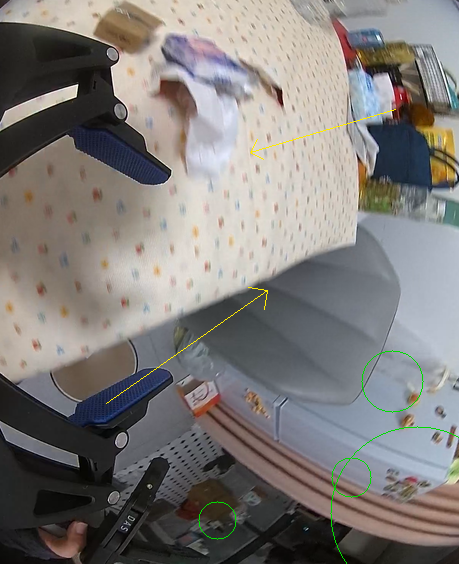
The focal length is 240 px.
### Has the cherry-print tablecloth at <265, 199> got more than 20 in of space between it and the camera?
no

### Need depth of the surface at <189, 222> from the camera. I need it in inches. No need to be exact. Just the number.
8

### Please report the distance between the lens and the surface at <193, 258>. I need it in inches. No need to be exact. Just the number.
9

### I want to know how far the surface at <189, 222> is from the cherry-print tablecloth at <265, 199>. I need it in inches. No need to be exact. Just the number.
4

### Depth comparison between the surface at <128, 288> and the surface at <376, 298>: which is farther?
surface at <376, 298>

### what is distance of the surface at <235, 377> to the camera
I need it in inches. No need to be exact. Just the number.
42

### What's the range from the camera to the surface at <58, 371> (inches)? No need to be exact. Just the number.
18

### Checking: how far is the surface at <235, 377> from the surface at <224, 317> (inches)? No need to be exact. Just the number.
24

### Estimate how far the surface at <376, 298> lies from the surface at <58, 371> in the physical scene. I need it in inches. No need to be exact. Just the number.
34

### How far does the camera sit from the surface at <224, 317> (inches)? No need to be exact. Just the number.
22

